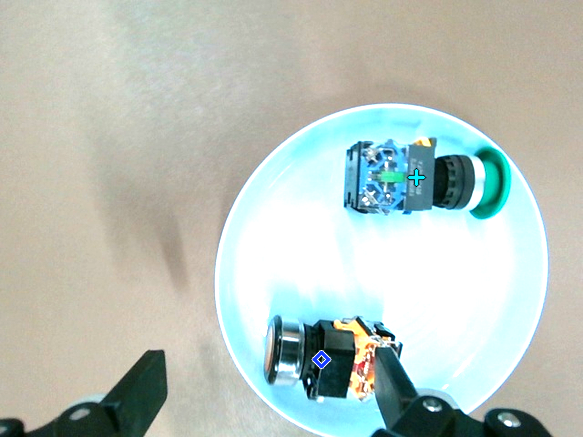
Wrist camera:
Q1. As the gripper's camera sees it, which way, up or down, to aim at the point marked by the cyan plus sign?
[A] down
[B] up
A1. B

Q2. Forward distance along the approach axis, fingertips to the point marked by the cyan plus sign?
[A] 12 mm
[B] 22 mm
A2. A

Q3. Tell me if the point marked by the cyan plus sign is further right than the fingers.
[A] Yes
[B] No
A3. A

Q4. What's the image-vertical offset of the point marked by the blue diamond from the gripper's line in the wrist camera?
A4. 7 mm down

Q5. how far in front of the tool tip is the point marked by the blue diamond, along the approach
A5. 11 mm

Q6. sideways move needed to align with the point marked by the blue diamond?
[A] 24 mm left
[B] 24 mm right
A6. B

